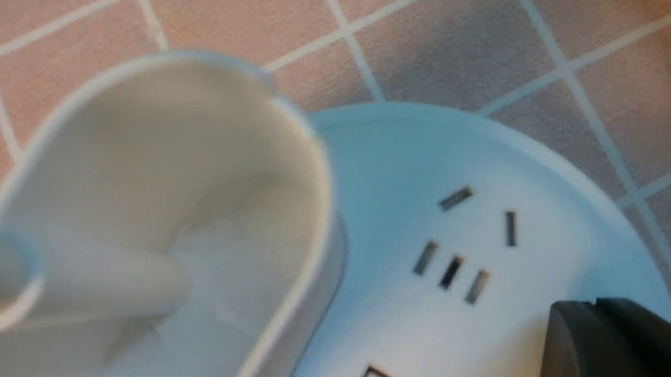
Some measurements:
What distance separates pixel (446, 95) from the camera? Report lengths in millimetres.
Somewhere near 164 millimetres.
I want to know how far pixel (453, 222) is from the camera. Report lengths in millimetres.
Somewhere near 132 millimetres.
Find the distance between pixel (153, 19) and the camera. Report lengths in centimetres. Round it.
18 centimetres from the camera.
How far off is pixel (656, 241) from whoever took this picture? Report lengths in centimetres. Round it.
Depth: 15 centimetres.
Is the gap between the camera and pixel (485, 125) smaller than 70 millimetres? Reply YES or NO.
NO.
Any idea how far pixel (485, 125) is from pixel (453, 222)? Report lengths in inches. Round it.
Looks like 1 inch.
